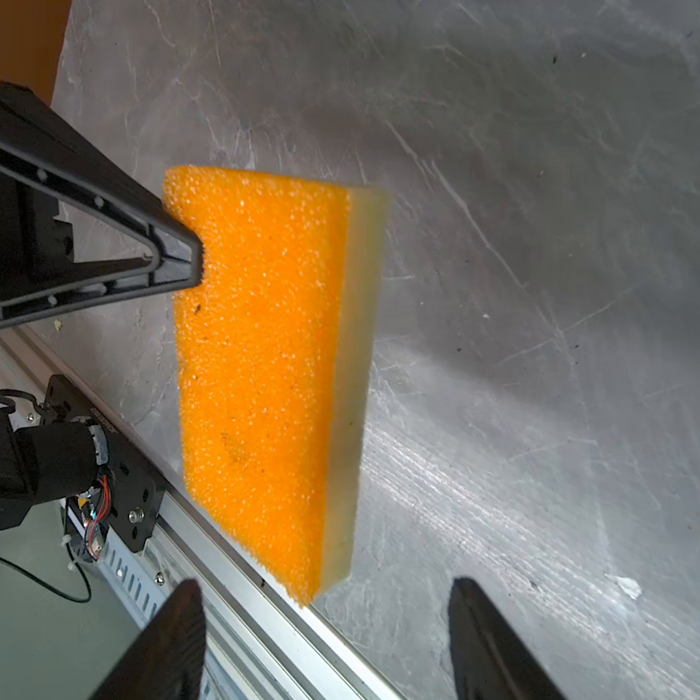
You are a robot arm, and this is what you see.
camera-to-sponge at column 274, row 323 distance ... 13.1 cm.
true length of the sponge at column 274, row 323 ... 11.3 cm.
